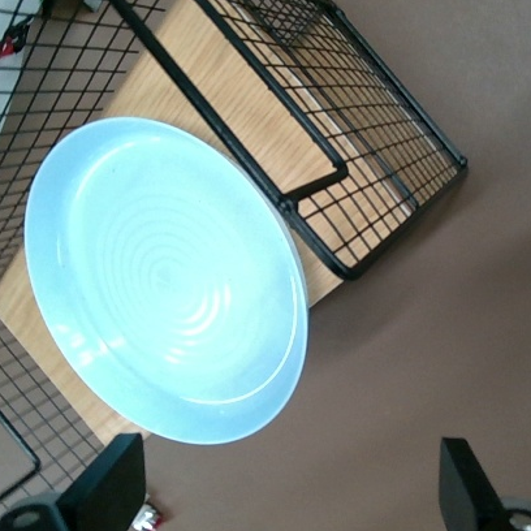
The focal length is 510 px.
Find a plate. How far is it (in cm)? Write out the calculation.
Position in the image: (165, 272)
Edge pixels: (53, 147), (278, 411)
Size in the image = √((278 - 53)² + (411 - 147)²) = 347 px
True size ≈ 17.9 cm
Depth = focal length × true size / size in the image = 510 × 17.9 / 347 = 26.3 cm
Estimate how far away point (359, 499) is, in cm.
50.2
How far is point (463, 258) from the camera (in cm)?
38.5
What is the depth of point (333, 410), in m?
0.480
